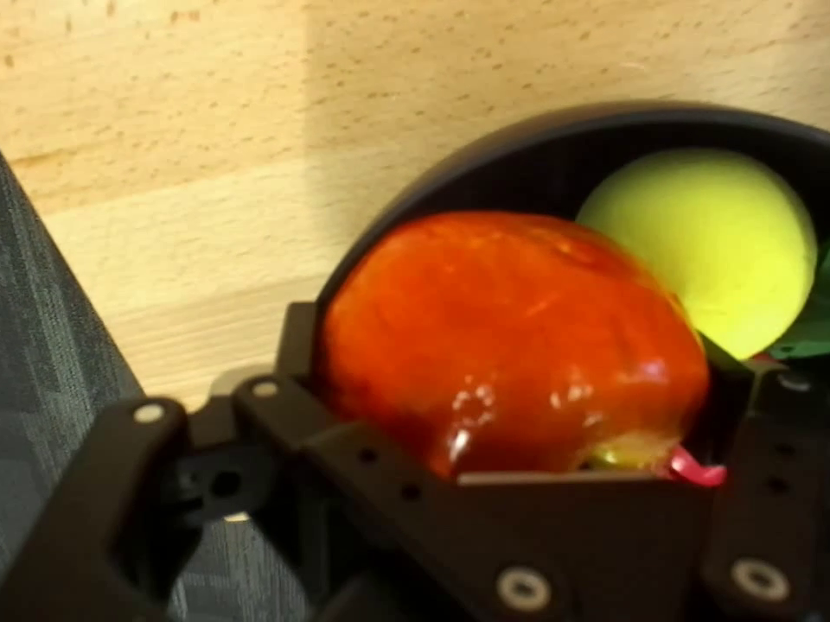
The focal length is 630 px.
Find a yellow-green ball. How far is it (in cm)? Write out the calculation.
Location: (701, 233)
Opposite edges: (636, 160), (800, 309)
Span in pixels = √((800 - 636)² + (309 - 160)²) = 222 px
Actual span ≈ 5.1 cm
Distance = focal length × actual span / span in pixels = 630 × 5.1 / 222 = 14.5 cm
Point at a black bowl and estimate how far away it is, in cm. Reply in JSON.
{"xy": [658, 111], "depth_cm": 12.8}
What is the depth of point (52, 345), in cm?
137.1
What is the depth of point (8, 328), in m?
1.355
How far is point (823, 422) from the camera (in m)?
0.109
